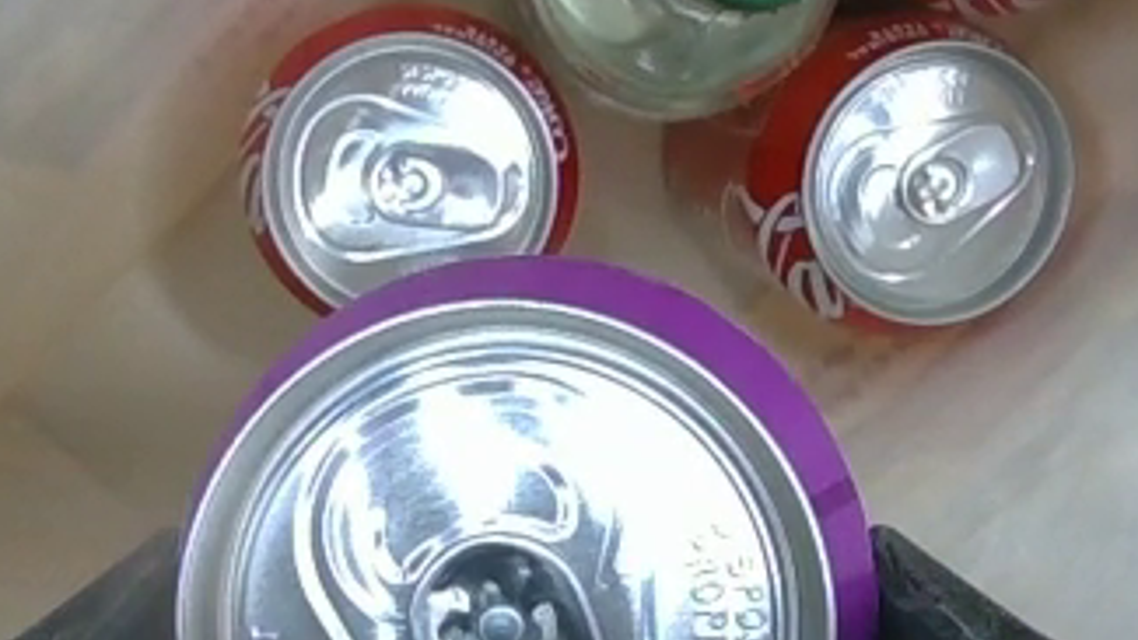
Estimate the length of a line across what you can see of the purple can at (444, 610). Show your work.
Physical size ≈ 6.0 cm
Edges: (180, 610), (877, 610)
Size in pixels = 877 - 180 = 697 px
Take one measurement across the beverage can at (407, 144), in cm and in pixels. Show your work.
Physical size ≈ 6.1 cm
Edges: (243, 187), (558, 105)
Size in pixels = √((558 - 243)² + (187 - 105)²) = 325 px
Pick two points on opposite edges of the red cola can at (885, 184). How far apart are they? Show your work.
Physical size ≈ 5.9 cm
Edges: (808, 61), (968, 316)
Size in pixels = √((968 - 808)² + (316 - 61)²) = 301 px
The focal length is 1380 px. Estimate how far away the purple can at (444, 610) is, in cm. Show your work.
Distance from the camera = focal length · physical size / size in pixels = 1380 · 6.0 / 697 = 11.9 cm
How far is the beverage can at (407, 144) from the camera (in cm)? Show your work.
Distance from the camera = focal length · physical size / size in pixels = 1380 · 6.1 / 325 = 25.9 cm
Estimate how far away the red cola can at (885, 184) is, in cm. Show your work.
Distance from the camera = focal length · physical size / size in pixels = 1380 · 5.9 / 301 = 27.0 cm
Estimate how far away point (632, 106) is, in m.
0.260
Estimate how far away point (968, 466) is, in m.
0.264
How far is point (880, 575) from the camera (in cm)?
12.7
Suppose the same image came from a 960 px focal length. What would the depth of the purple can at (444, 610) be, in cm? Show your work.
Distance from the camera = focal length · physical size / size in pixels = 960 · 6.0 / 697 = 8.3 cm
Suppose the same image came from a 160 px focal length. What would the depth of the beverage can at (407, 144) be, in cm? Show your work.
Distance from the camera = focal length · physical size / size in pixels = 160 · 6.1 / 325 = 3.0 cm
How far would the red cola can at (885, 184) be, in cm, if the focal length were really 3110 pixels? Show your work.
Distance from the camera = focal length · physical size / size in pixels = 3110 · 5.9 / 301 = 61.0 cm
